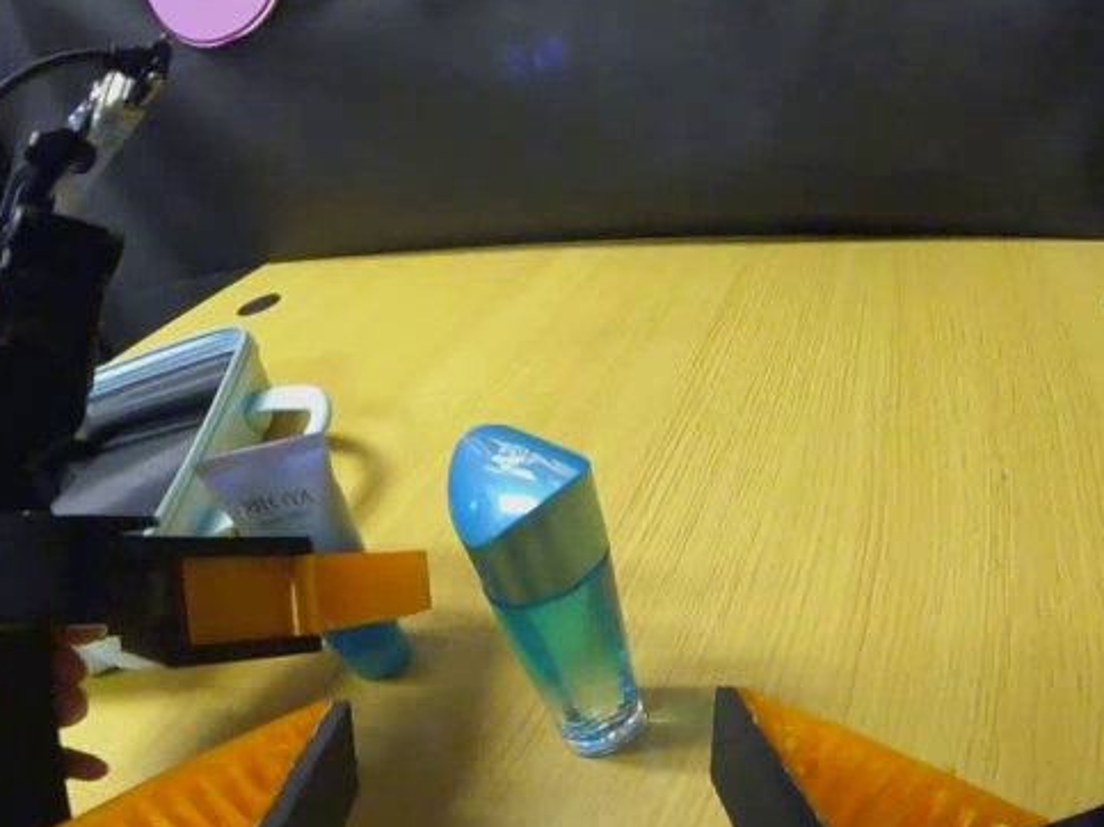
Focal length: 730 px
In a horizontally flipped copy of this photo, which side would the blue bottle at pixel 520,483 be on compared with the tube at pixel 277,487, left or right?
=> left
If the photo were rotated 360 degrees, which side would the tube end up on, left or right?
=> left
